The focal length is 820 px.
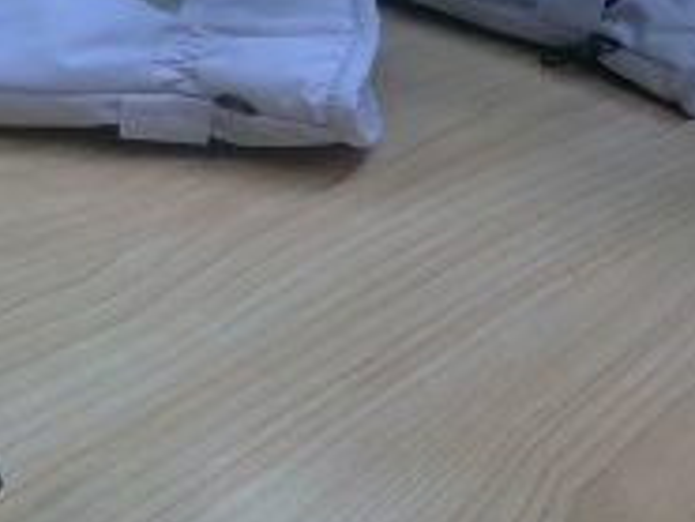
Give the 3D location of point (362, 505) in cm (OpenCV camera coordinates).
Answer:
(0.3, 4.7, 15.6)

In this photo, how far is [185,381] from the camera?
17.7cm

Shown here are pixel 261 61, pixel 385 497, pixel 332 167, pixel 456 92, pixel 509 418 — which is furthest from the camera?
pixel 456 92

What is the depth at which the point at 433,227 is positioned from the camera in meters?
0.240

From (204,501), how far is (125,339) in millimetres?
49

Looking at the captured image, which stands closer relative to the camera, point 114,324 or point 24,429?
point 24,429

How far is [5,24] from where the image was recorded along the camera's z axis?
23.7cm

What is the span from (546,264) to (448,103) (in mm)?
100

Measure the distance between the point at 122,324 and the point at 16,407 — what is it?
33 millimetres

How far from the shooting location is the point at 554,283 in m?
0.223

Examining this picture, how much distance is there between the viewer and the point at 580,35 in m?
0.337

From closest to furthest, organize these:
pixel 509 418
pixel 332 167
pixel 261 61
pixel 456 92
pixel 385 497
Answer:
pixel 385 497 → pixel 509 418 → pixel 261 61 → pixel 332 167 → pixel 456 92

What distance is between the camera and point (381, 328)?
0.199 metres

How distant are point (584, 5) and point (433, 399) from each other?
0.701ft

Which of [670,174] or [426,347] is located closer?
[426,347]

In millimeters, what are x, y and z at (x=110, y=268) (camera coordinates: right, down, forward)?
(-60, 2, 206)

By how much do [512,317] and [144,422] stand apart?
9.6cm

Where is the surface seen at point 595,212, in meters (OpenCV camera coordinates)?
(0.076, -0.015, 0.257)

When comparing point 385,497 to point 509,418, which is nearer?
point 385,497

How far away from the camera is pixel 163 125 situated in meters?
0.243

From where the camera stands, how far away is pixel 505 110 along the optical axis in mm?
310

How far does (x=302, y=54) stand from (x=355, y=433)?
11.7 cm

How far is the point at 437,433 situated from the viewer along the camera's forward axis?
17.4 centimetres
